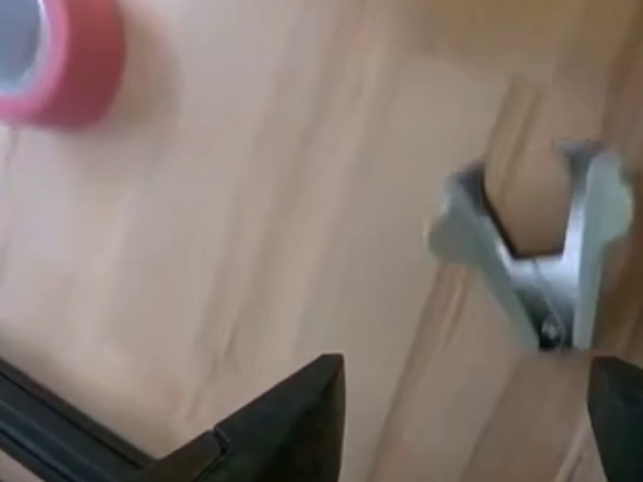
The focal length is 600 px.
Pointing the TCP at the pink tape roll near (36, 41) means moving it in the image up.
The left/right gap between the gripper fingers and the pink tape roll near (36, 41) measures 14.3 cm left.
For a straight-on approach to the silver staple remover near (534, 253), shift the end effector 2.6 cm right and 0.5 cm up.
